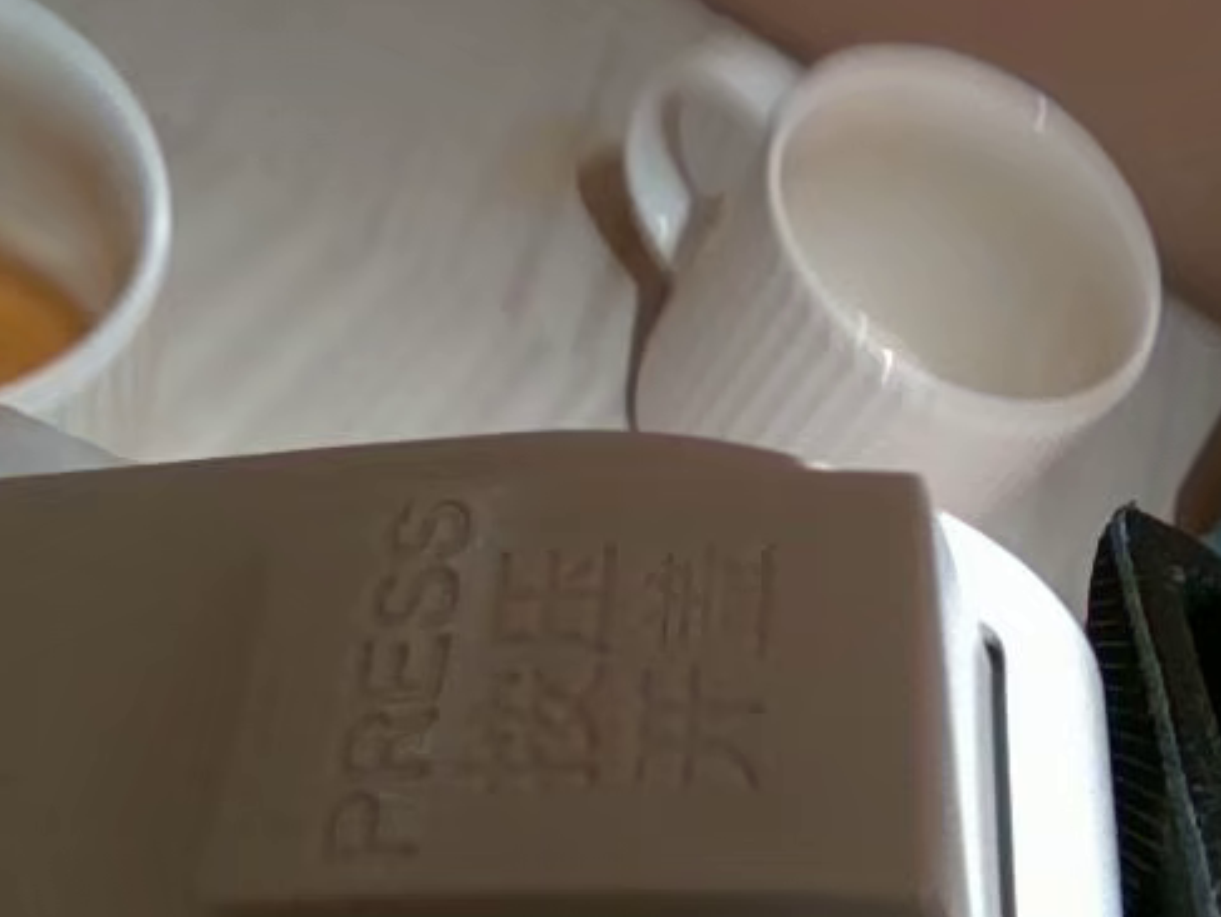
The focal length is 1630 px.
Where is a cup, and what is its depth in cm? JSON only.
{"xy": [883, 182], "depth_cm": 36.9}
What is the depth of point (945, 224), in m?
0.377
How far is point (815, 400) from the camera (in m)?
0.332
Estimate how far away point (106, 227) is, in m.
0.282
